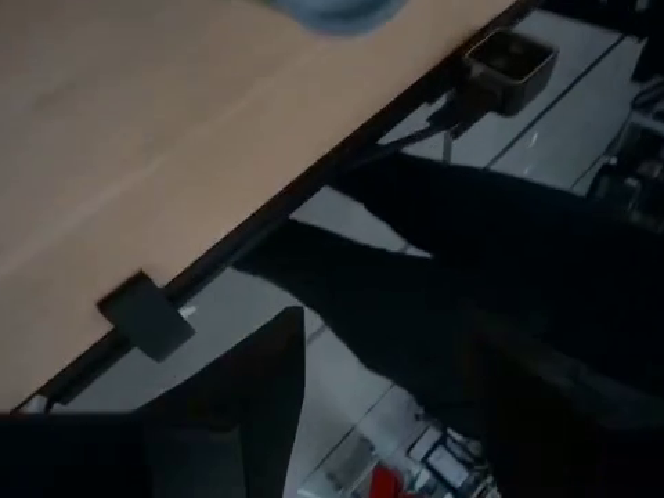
Which lies at a shorter distance from the camera: the spot at (114, 184) or the spot at (340, 401)? Answer in a sentence.
Of the spot at (114, 184) and the spot at (340, 401), the lower depth value goes to the spot at (114, 184).
i need the depth for the spot at (360, 379)
Report lengths in metres. Answer in a sentence.
The depth at the spot at (360, 379) is 2.56 meters.
is the spot at (208, 282) more distant from the lens than the spot at (406, 433)
True or false?
false
